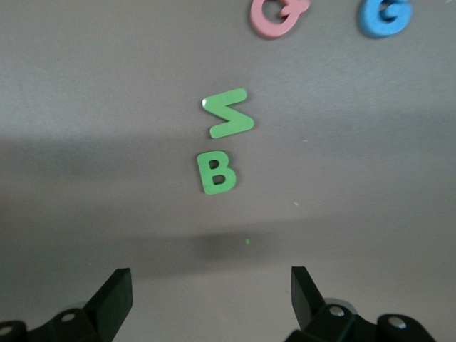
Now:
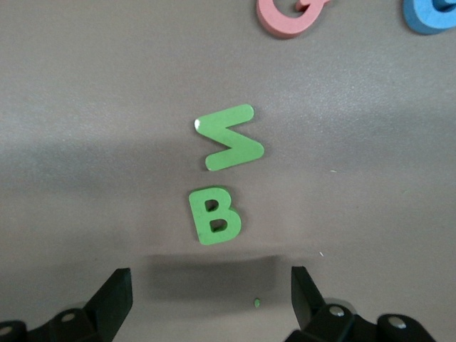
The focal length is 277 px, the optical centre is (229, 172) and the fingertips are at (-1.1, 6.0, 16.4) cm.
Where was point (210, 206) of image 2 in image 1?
[213, 165]
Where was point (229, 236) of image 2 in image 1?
[227, 188]
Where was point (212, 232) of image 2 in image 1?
[214, 185]
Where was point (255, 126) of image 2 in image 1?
[247, 105]
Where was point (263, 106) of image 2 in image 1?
[254, 90]
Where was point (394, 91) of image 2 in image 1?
[352, 80]
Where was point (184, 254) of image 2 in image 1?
[192, 203]
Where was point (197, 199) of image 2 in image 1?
[203, 159]
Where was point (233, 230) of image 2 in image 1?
[230, 183]
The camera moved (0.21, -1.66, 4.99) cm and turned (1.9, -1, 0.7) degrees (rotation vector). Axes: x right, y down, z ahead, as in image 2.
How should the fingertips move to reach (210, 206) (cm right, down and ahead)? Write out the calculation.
Same point in image 1: (213, 165)
Lens distortion: small
Without the rotation = (213, 165) rotated by (-1.9, 1, -0.7) degrees = (218, 174)
Parallax in y = 174 - 206 = -32 px
Pixels from centre = 174 - 172 = 2 px
Depth = (focal length * move down - pixels from centre * move ahead) / parallax = (277 * (-1.66) - 2 * 4.99) / (-32) = (-459.82 - 9.98) / (-32) = -469.8 / (-32) = 14.7 cm
Right of the camera = (x - centre x) * depth / focal length = (210 - 229) * 14.7 / 277 = -1.0 cm
Down from the camera = (y - centre y) * depth / focal length = (206 - 172) * 14.7 / 277 = 1.8 cm
From the fingertips = (right, down, depth) - fingertips = (-1.0, 1.8, 14.7) - (-1.1, 6.0, 16.4) = (0.1, -4.2, -1.7) cm
Between the fingers? no
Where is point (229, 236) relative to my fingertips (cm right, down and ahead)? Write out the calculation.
Same point in image 1: (227, 188)
Lens distortion: small
Without the rotation = (227, 188) rotated by (-1.9, 1, -0.7) degrees = (232, 197)
Parallax in y = 197 - 236 = -39 px
Pixels from centre = 197 - 172 = 25 px
Depth = (focal length * move down - pixels from centre * move ahead) / parallax = (277 * (-1.66) - 25 * 4.99) / (-39) = (-459.82 - 124.75) / (-39) = -584.57 / (-39) = 15.0 cm
Right of the camera = (x - centre x) * depth / focal length = (229 - 229) * 15.0 / 277 = 0.0 cm
Down from the camera = (y - centre y) * depth / focal length = (236 - 172) * 15.0 / 277 = 3.5 cm
From the fingertips = (right, down, depth) - fingertips = (0.0, 3.5, 15.0) - (-1.1, 6.0, 16.4) = (1.1, -2.5, -1.4) cm
Between the fingers? no
